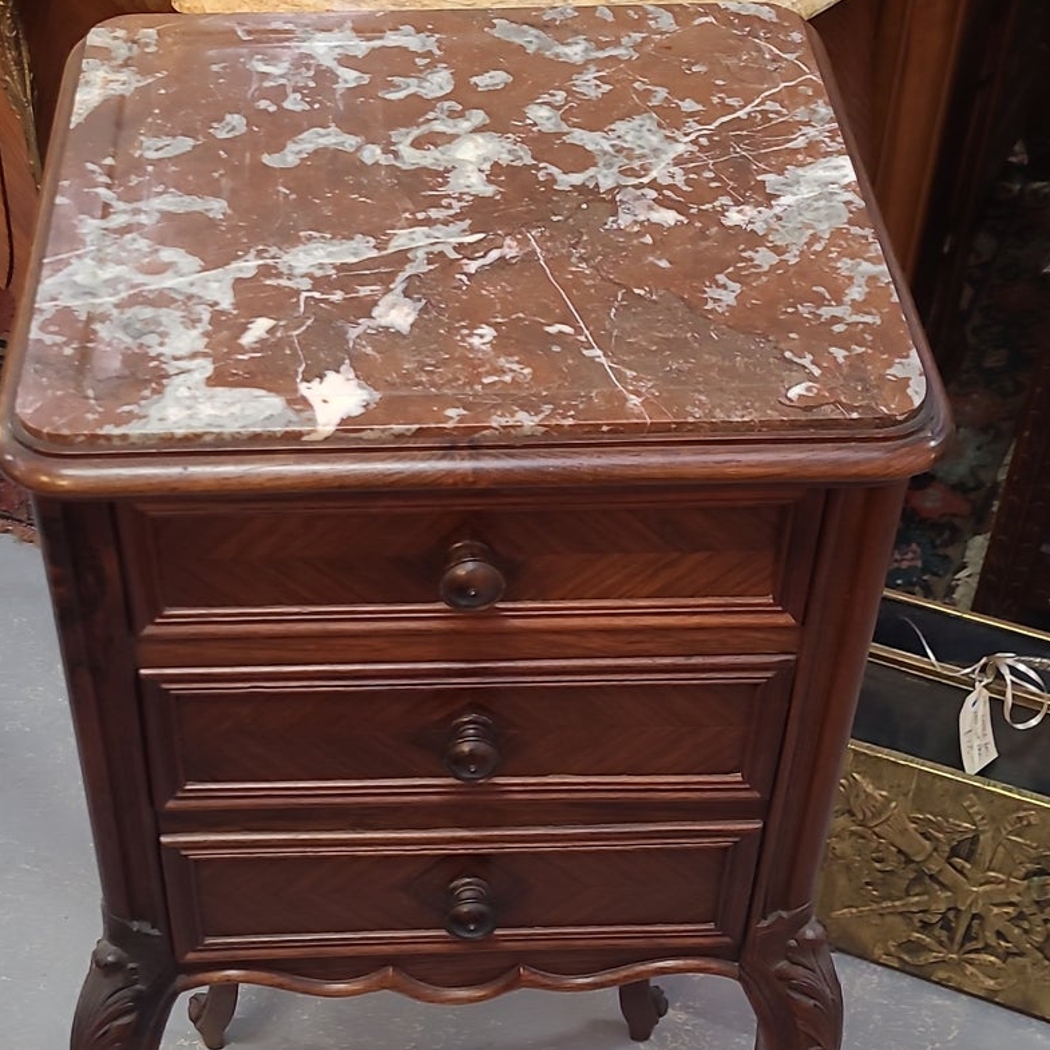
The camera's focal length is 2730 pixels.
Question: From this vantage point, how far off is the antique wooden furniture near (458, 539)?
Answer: ~123 centimeters

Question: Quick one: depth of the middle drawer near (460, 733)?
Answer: ~130 centimeters

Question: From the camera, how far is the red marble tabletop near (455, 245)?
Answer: ~128 centimeters

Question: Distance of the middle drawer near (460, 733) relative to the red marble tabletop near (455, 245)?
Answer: ~23 centimeters

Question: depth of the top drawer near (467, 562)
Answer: ~122 centimeters

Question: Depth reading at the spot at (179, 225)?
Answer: ~129 centimeters

